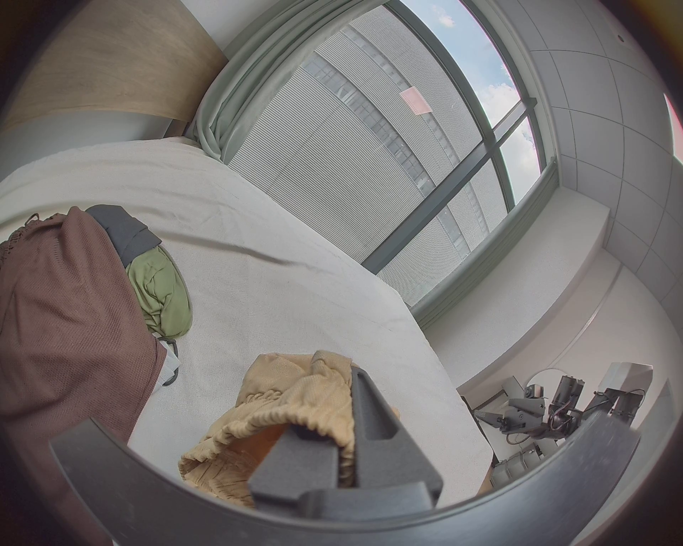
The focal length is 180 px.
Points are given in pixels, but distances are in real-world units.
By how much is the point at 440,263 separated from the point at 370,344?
55.17 inches

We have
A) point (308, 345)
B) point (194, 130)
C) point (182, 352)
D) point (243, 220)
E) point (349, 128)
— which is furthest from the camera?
point (349, 128)

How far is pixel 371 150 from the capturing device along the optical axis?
1.08 m

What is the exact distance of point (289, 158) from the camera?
1.00 metres

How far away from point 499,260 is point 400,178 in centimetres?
148.5

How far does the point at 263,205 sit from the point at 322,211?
518 millimetres

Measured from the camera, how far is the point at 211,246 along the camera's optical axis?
377mm

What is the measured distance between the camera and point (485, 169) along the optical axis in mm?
1212

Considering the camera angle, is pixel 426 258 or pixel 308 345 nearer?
pixel 308 345

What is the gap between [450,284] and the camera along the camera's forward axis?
165.3cm

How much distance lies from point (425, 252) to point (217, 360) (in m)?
1.64

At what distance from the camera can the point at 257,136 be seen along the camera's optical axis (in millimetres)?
868

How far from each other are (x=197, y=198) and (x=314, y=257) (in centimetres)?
50.5

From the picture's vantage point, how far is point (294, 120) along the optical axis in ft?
2.86

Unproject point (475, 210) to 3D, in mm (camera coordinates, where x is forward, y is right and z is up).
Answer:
(1408, 1254, 585)

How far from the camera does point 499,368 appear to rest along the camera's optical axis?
1.55 metres

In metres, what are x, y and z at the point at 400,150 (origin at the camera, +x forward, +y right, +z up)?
(1.115, 0.426, 0.870)

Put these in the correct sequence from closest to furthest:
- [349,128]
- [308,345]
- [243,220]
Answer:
[308,345]
[243,220]
[349,128]

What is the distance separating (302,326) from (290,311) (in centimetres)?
4.6

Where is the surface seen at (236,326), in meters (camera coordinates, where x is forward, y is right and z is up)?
(0.293, -0.185, -0.094)

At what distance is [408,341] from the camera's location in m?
0.90

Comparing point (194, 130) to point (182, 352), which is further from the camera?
point (194, 130)

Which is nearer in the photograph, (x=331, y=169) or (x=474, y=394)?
(x=331, y=169)
